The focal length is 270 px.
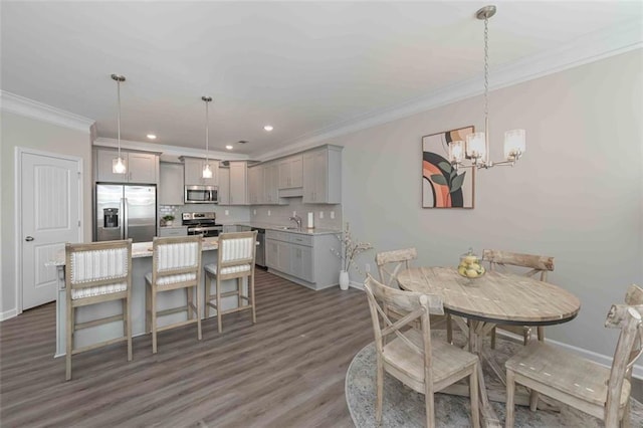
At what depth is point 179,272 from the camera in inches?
111

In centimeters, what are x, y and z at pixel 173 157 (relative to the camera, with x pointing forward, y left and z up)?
(645, 349, 134)

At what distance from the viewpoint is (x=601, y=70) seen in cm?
241

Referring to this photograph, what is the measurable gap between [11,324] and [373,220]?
16.0 feet

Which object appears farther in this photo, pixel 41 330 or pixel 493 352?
pixel 41 330

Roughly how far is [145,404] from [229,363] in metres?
0.68

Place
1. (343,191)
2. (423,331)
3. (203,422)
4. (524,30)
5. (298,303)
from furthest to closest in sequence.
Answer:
(343,191) → (298,303) → (524,30) → (203,422) → (423,331)

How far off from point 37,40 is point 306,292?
4.15m

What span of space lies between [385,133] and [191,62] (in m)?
2.71

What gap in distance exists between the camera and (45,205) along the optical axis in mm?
3951

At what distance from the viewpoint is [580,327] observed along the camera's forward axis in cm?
255

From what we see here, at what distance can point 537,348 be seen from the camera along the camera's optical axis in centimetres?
177

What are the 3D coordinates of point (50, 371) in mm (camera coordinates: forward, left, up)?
(2361, 2335, -1356)

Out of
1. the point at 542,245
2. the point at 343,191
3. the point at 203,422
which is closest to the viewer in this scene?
the point at 203,422

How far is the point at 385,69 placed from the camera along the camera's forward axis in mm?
2920

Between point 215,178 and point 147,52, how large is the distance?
4.44 meters

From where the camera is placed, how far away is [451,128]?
3406 mm

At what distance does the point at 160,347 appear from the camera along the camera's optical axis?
277cm

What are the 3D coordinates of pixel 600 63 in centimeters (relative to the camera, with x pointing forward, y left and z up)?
(241, -245, 132)

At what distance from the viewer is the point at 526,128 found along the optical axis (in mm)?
2811

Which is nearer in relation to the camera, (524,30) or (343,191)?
(524,30)

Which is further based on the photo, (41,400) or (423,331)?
(41,400)

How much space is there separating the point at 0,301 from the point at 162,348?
2544 mm
